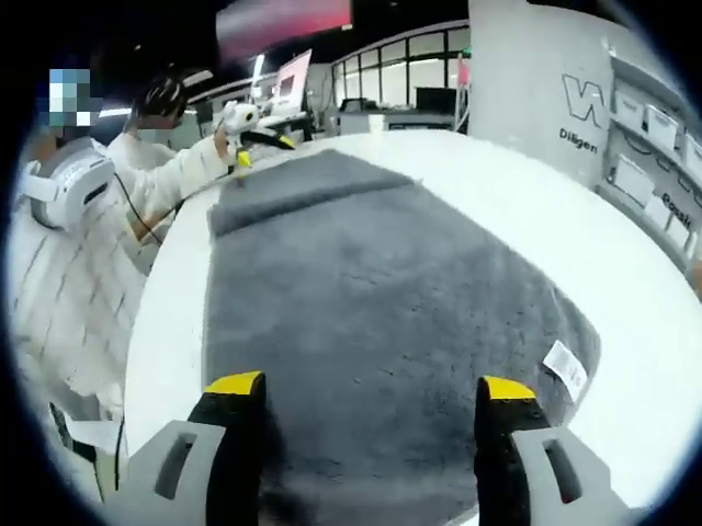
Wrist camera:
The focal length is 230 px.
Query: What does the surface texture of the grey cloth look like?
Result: It looks soft and fuzzy, like plush fabric.
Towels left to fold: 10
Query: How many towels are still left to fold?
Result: 10 towels
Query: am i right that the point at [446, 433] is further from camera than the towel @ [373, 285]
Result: no
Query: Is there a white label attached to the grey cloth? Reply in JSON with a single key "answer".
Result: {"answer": "yes"}
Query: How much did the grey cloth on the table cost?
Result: The photo doesn't show what the cloth cost, so I can't tell.
